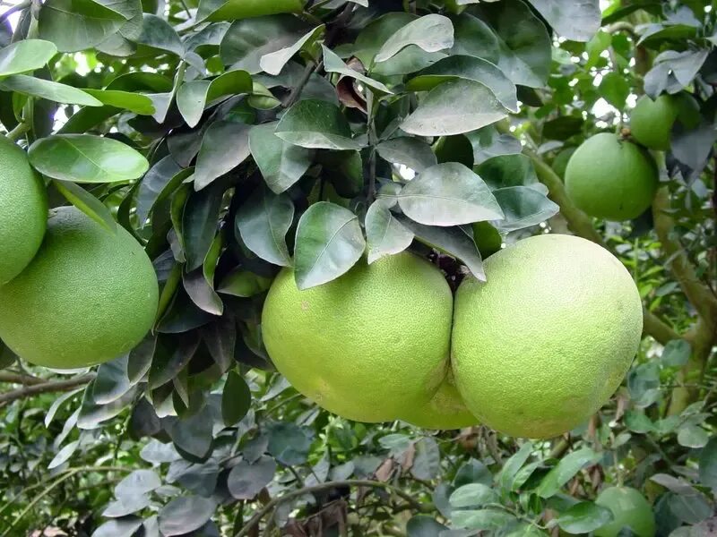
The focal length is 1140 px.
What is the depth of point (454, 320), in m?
0.99
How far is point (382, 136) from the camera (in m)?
1.03
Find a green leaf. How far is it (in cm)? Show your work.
Location: (86, 158)
Edge pixels: (28, 153), (148, 165)
Size in pixels = √((148 - 28)² + (165 - 153)²) = 121 px
Real size ≈ 9.6 cm
Depth = focal length × real size / size in pixels = 1140 × 9.6 / 121 = 90.4 cm
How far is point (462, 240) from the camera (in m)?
0.96
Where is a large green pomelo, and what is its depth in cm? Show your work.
Location: (545, 335)
Edge pixels: (486, 424), (600, 247)
Size in pixels = √((600 - 486)² + (424 - 247)²) = 211 px
Real size ≈ 17.7 cm
Depth = focal length × real size / size in pixels = 1140 × 17.7 / 211 = 95.6 cm
